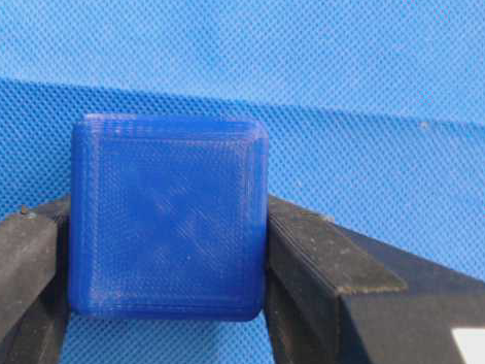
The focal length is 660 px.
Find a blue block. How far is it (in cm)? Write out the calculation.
Position in the image: (171, 192)
Edges: (165, 318), (171, 118)
Size in pixels = √((171 − 165)² + (318 − 118)²) = 200 px
Actual size ≈ 4.0 cm
Depth = focal length × actual size / size in pixels = 660 × 4.0 / 200 = 13.2 cm
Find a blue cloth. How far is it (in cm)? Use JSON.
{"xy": [358, 47], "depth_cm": 17.0}
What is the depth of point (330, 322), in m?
0.100
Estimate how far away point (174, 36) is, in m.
0.168
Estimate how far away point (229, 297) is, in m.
0.131
